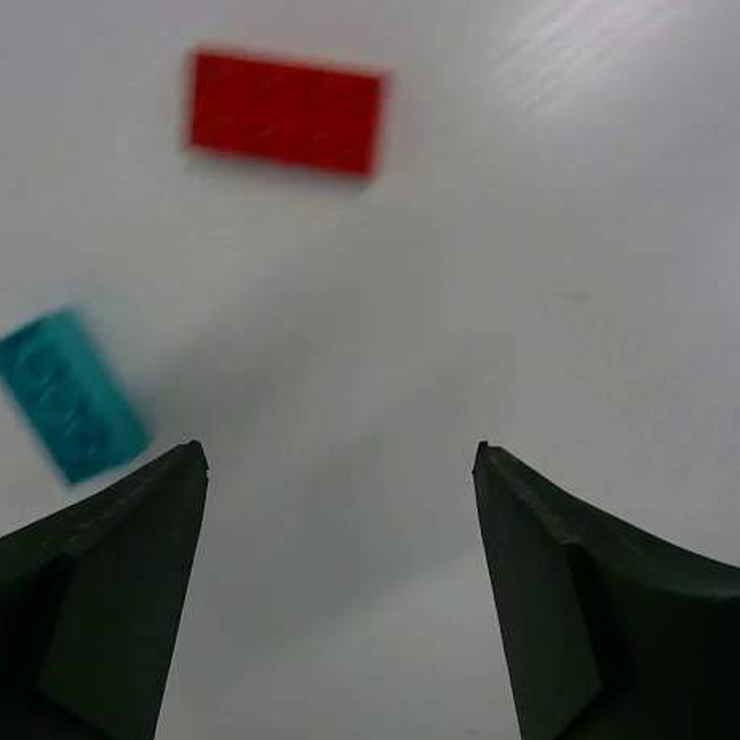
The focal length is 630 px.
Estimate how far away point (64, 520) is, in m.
0.097
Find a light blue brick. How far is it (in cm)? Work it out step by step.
Pixel: (63, 393)
Opposite edges: (24, 324), (113, 469)
Size in the image = √((113 - 24)² + (469 - 324)²) = 170 px
Actual size ≈ 6.3 cm
Depth = focal length × actual size / size in the image = 630 × 6.3 / 170 = 23.3 cm
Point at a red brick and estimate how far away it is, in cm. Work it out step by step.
Pixel: (282, 112)
Opposite edges: (187, 101), (382, 127)
Size in the image = √((382 - 187)² + (127 - 101)²) = 197 px
Actual size ≈ 6.3 cm
Depth = focal length × actual size / size in the image = 630 × 6.3 / 197 = 20.1 cm
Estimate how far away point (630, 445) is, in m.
0.235
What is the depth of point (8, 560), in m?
0.081
